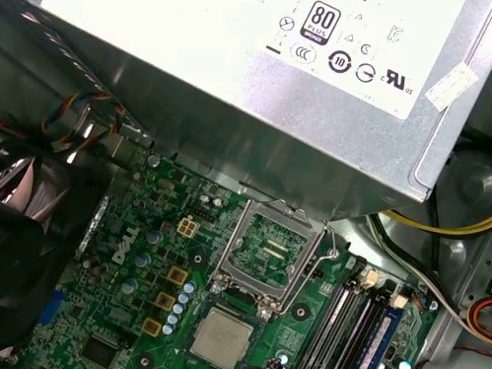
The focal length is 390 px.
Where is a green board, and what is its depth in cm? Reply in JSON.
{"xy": [112, 312], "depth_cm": 25.4}
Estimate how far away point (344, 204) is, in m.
0.172
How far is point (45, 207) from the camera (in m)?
0.191
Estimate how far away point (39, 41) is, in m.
0.148
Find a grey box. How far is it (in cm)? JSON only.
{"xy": [250, 75], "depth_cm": 11.5}
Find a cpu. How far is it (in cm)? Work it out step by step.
Pixel: (220, 339)
Opposite edges: (198, 328), (245, 352)
Apparent span = √((245 − 198)² + (352 − 328)²) = 53 px
Actual span ≈ 3.3 cm
Depth = focal length × actual span ÷ apparent span = 390 × 3.3 ÷ 53 = 24.3 cm
